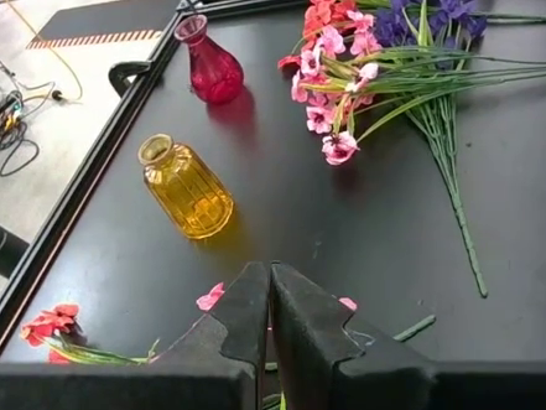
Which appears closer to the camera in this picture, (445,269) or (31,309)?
(445,269)

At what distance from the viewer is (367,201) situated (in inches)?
14.91

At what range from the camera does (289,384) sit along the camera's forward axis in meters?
0.08

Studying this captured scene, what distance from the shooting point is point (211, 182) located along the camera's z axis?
0.38 m

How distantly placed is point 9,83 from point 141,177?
9.948 feet

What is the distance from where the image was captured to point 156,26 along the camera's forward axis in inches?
99.24

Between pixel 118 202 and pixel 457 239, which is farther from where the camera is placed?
pixel 118 202

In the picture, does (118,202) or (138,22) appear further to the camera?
(138,22)

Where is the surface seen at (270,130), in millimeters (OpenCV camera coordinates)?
(-4, -86, 468)

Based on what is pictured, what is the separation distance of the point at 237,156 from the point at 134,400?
1.433 feet

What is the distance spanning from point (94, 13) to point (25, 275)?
10.358ft

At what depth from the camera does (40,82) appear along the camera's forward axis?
2.65m

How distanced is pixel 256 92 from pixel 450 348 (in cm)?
36.1

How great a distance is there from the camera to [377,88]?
40.5 cm

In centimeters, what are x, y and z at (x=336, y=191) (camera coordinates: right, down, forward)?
(5.9, -1.3, 39.5)

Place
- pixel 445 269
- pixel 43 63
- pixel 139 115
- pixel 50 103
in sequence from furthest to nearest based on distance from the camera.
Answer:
pixel 43 63, pixel 50 103, pixel 139 115, pixel 445 269

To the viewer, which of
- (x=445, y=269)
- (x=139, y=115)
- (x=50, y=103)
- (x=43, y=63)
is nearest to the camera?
(x=445, y=269)

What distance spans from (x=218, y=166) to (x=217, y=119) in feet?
0.26

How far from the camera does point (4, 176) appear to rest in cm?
217.6

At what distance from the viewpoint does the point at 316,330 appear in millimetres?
69

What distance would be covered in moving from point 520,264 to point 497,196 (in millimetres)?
61

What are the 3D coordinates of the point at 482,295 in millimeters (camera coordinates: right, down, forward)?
(151, 66, 307)

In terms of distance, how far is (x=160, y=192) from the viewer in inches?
14.06
